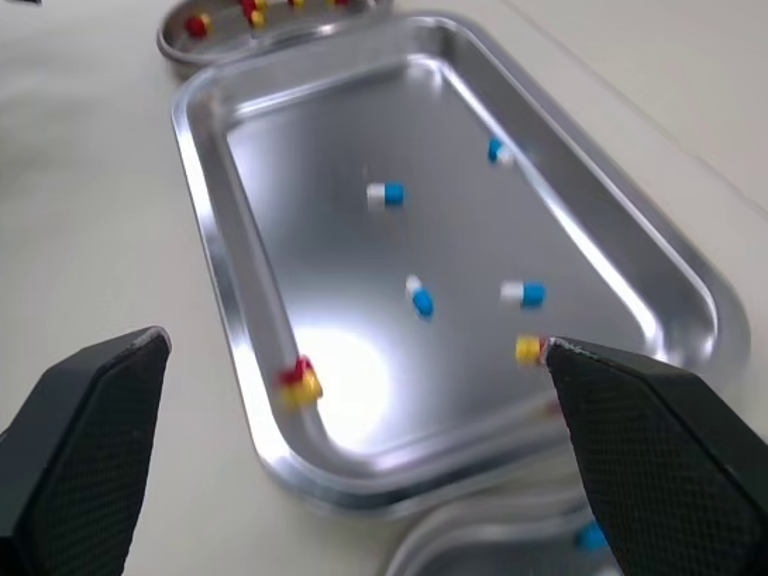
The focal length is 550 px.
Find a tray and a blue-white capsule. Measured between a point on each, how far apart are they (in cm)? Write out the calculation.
Tray: at (427, 414), depth ≈ 24.2 cm
Blue-white capsule: at (384, 196), depth ≈ 31.4 cm
Offset across the image ≈ 11.2 cm
Depth offset = 31.4 - 24.2 = 7.2 cm
Total distance = √(offset across the image² + depth offset²) = √(11.2² + 7.2²) = 13.3 cm
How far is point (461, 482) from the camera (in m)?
0.200
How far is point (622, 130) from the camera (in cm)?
33.2
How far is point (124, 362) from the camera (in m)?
0.080
